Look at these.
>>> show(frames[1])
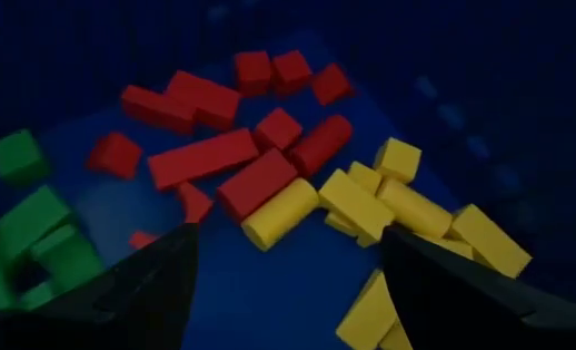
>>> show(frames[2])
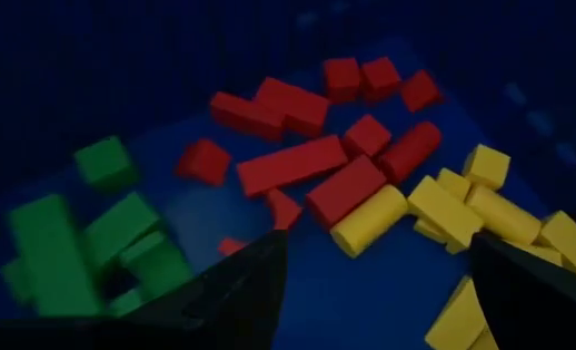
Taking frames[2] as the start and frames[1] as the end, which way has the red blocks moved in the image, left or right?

left

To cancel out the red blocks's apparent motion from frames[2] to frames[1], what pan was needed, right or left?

left

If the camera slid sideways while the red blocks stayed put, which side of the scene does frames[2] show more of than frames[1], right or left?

left

